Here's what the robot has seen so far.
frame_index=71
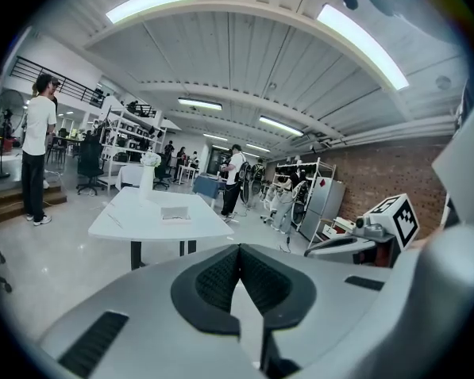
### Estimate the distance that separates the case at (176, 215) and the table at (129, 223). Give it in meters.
Around 0.26 metres.

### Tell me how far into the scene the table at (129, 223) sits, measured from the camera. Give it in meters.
Around 0.43 metres.

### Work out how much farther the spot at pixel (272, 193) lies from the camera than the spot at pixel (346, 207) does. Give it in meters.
Around 2.72 metres.

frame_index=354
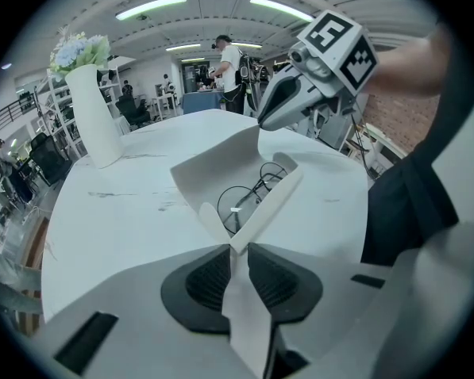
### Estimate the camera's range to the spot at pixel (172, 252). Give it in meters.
Around 0.11 metres.

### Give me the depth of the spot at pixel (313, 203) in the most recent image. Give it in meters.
Around 0.15 metres.

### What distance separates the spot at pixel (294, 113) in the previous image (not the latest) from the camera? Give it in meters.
Around 2.35 metres.

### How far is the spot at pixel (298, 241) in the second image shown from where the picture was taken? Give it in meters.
Around 0.12 metres.

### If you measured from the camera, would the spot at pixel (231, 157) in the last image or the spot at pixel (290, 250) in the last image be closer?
The spot at pixel (290, 250) in the last image.

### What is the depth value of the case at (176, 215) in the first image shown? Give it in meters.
Around 0.65 metres.

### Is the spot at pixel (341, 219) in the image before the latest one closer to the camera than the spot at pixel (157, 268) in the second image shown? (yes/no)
No.

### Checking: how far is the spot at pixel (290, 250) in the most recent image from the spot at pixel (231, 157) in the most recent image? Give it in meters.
Around 0.14 metres.

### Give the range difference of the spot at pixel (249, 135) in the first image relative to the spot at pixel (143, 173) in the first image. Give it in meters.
Around 4.01 metres.

